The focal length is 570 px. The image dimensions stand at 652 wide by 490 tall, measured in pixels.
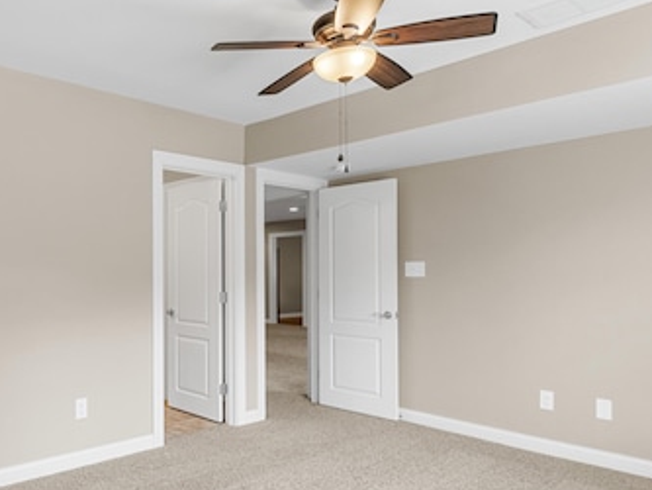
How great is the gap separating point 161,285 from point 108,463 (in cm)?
125

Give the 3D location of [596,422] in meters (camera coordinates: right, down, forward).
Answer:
(1.71, 1.17, 4.09)

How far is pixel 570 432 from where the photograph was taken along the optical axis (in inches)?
164

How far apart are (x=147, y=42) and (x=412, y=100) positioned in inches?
64.4

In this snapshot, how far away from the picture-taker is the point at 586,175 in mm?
4178

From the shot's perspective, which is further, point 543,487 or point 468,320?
point 468,320

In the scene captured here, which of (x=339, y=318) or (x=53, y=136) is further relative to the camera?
(x=339, y=318)

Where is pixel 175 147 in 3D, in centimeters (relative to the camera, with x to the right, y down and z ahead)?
(-111, -71, 405)

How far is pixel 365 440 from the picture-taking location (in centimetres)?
425

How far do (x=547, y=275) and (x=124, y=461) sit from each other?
10.3 ft

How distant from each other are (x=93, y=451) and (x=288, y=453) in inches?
51.8

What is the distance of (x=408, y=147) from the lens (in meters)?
4.22

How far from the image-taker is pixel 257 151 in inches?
180

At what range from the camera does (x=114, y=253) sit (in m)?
3.60

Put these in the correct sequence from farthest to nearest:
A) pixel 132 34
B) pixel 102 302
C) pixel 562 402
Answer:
pixel 562 402 > pixel 102 302 > pixel 132 34

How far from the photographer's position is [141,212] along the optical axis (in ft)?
12.4

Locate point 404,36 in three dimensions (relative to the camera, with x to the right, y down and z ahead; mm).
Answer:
(284, -820, 2394)

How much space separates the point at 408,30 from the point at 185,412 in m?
3.69

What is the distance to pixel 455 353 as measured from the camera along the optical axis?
4.69 m

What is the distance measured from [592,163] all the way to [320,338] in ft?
8.25

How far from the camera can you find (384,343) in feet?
16.1

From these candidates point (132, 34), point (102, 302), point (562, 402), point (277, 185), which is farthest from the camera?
point (277, 185)

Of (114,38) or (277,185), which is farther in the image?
(277,185)
